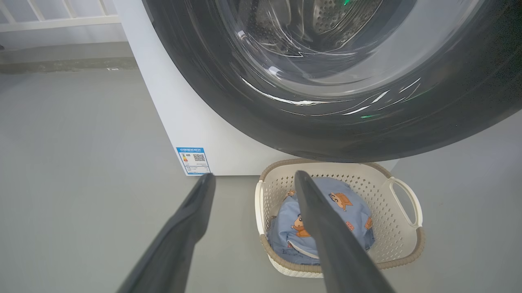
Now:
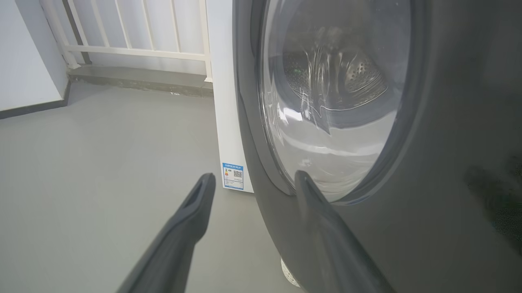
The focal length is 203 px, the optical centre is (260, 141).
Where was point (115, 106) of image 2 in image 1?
[41, 96]
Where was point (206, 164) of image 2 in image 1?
[163, 150]
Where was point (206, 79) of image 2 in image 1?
hidden
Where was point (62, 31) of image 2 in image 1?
out of view
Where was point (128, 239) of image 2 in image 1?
[78, 260]
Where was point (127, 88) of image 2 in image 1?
[54, 71]
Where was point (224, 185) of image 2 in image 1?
[187, 173]
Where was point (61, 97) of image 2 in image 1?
out of view
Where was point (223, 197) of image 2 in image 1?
[188, 186]
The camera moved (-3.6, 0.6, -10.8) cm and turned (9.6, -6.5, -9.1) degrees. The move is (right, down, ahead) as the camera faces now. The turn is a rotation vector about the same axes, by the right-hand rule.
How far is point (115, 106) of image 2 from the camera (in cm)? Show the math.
Same point in image 1: (41, 96)
Lens distortion: too large to triangulate
Depth ≈ 107.7 cm
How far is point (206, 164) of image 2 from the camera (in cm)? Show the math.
Same point in image 1: (163, 150)
Lens distortion: small
Corrected for the turn = (163, 150) rotated by (-9.6, 6.5, 9.1) degrees = (186, 170)
Shift in x = 186 - 206 = -20 px
Pixels from centre = 186 - 260 = -74 px
Depth = (focal length * move right - pixels from centre * move ahead) / shift = (203 * (-3.6) - (-74) * (-10.8)) / (-20) = (-730.8 - 799.2) / (-20) = -1530 / (-20) = 76.5 cm
